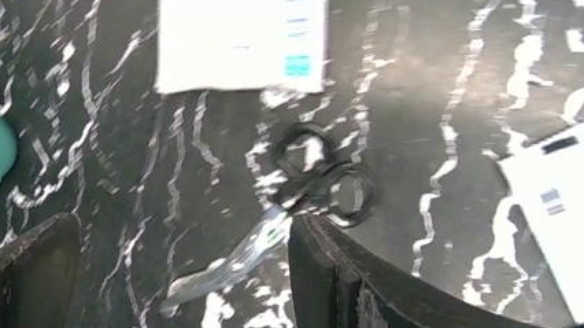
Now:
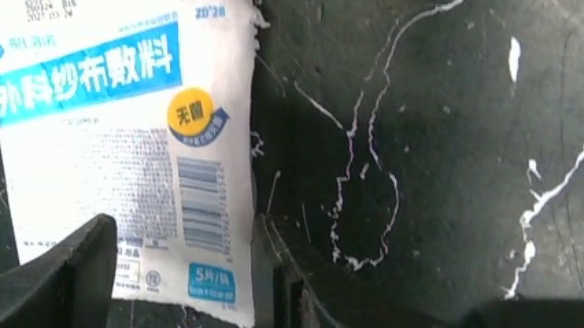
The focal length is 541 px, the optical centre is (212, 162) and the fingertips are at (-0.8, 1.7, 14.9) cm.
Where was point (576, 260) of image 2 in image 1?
[499, 46]
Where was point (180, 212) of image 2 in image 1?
[285, 23]
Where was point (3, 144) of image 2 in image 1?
out of view
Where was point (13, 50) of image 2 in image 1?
out of view
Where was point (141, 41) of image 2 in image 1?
out of view
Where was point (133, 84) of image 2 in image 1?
out of view
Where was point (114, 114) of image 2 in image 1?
out of view
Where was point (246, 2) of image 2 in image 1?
out of view
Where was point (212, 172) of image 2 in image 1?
out of view
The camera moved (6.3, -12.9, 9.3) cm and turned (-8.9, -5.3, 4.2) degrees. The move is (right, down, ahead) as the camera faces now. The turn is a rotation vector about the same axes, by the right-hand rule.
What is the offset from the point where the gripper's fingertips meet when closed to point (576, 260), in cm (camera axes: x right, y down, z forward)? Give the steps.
Same point in image 1: (499, 46)
Lens distortion: small
Corrected for the turn = (499, 46) rotated by (8.9, 5.3, -4.2) degrees = (570, -81)
Shift in y = -81 - 260 = -341 px
Pixels from centre = -81 - 162 = -243 px
Depth = (focal length * move down - pixels from centre * move ahead) / shift = (541 * (-12.9) - (-243) * 9.3) / (-341) = (-6978.9 - (-2259.9)) / (-341) = -4719 / (-341) = 13.8 cm
Right of the camera = (x - centre x) * depth / focal length = (576 - 212) * 13.8 / 541 = 9.3 cm
Down from the camera = (y - centre y) * depth / focal length = (260 - 162) * 13.8 / 541 = 2.5 cm
From the fingertips = (right, down, depth) - fingertips = (9.3, 2.5, 13.8) - (-0.8, 1.7, 14.9) = (10.1, 0.8, -1.1) cm
Would closing now pinch that exact spot? no
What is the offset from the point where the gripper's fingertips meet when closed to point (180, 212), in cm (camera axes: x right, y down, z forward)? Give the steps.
Same point in image 1: (285, 23)
Lens distortion: small
Corrected for the turn = (285, 23) rotated by (8.9, 5.3, -4.2) degrees = (328, -82)
Shift in y = -82 - 212 = -294 px
Pixels from centre = -82 - 162 = -244 px
Depth = (focal length * move down - pixels from centre * move ahead) / shift = (541 * (-12.9) - (-244) * 9.3) / (-294) = (-6978.9 - (-2269.2)) / (-294) = -4709.7 / (-294) = 16.0 cm
Right of the camera = (x - centre x) * depth / focal length = (180 - 212) * 16.0 / 541 = -0.9 cm
Down from the camera = (y - centre y) * depth / focal length = (212 - 162) * 16.0 / 541 = 1.5 cm
From the fingertips = (right, down, depth) - fingertips = (-0.9, 1.5, 16.0) - (-0.8, 1.7, 14.9) = (-0.1, -0.2, 1.1) cm
Would closing now pinch that exact spot? maybe
